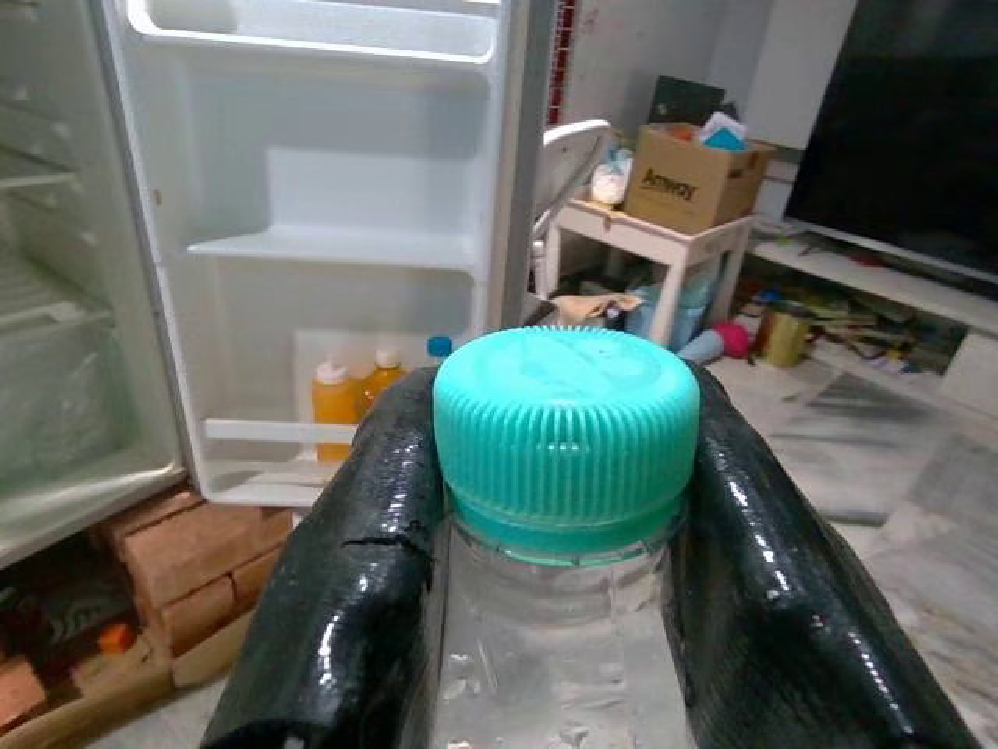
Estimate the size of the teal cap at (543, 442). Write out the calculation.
Real span ≈ 2.9 cm
Endpoints: (437, 442), (694, 442)
Span in the image = 694 − 437 = 257 px
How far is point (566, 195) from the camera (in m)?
1.034
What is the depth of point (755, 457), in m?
0.070
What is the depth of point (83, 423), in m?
0.854
